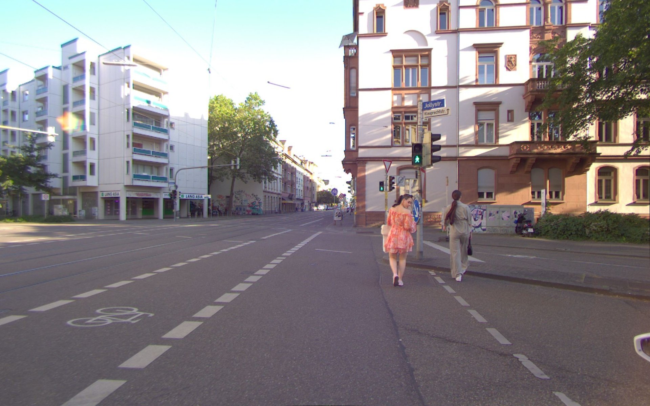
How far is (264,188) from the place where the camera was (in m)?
63.2

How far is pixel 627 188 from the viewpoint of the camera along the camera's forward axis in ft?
74.6

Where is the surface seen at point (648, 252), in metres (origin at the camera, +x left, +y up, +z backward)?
(-11.06, -1.57, -11.47)

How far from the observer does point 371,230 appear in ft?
65.3

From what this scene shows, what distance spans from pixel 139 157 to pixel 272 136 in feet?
83.6

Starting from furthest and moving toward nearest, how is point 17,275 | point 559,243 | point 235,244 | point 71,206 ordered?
point 71,206 → point 559,243 → point 235,244 → point 17,275

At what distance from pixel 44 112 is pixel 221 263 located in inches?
1917

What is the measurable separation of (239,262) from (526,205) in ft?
59.3

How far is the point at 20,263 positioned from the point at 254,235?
8.20 m

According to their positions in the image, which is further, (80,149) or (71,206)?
(71,206)

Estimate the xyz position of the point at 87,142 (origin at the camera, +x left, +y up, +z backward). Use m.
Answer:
(27.05, 6.81, -37.57)

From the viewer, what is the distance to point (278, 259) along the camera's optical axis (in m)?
8.64

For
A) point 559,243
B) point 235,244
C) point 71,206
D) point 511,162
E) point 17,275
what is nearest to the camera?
point 17,275

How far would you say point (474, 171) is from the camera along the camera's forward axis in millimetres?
23509

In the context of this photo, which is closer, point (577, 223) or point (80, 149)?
point (577, 223)

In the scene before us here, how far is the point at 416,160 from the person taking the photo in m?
8.40

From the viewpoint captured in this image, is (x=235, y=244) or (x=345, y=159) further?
(x=345, y=159)

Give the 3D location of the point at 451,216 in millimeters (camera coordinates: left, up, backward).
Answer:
(-2467, -216, -6620)

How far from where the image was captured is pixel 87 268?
7.57 meters

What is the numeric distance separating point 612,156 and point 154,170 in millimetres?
44272

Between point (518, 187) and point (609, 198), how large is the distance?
19.8ft

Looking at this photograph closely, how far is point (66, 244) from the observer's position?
11.9 meters

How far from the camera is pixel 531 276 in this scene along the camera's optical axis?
650cm
